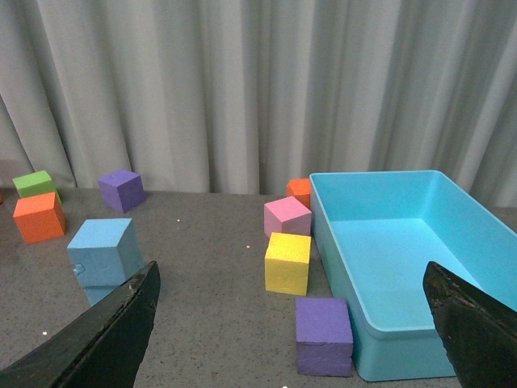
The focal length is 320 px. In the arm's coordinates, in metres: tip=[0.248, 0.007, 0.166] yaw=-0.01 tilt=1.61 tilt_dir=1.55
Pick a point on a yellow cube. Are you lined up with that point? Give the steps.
Yellow cube: pixel (287, 254)
Going straight down, the gripper lands: below the picture
Gap right in the picture ≈ 0.027 m
Gap up in the picture ≈ 0.275 m
Picture right, in the arm's axes = (cos(yaw), sin(yaw)) = (cos(-0.01), sin(-0.01)) = (1.000, -0.010)
Picture up, in the arm's axes = (-sin(yaw), cos(yaw)) = (0.010, 1.000)
Move = gap right × picture right + gap up × picture up = 0.027 × (1.000, -0.010) + 0.275 × (0.010, 1.000) = (0.030, 0.275) m
Goal = tip + move = (0.248, 0.007) + (0.030, 0.275) = (0.278, 0.282) m
Distance to move = √(0.030² + 0.275²) = 0.277 m
Lined up (within 0.02 m)? 0.277 ≥ 0.02, so no
